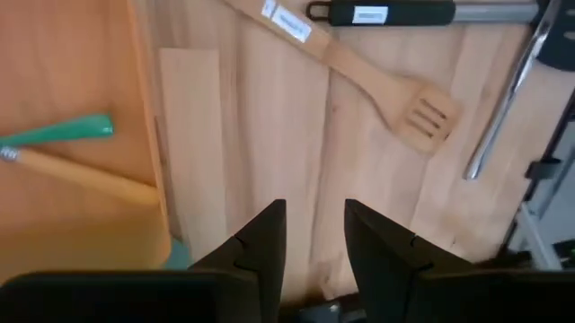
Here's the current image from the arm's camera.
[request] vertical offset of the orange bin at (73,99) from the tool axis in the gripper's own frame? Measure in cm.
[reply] 2.9cm up
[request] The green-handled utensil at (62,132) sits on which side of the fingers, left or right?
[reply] left
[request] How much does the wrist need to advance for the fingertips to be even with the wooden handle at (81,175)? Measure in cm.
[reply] around 10.3cm
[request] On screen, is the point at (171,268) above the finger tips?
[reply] no
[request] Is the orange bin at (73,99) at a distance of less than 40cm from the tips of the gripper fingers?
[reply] yes
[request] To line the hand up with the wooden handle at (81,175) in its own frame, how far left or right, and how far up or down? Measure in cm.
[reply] 16.7cm left; 2.6cm down
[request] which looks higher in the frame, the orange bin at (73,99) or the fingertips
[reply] the orange bin at (73,99)
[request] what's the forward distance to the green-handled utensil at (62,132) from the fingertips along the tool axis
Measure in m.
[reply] around 0.098m
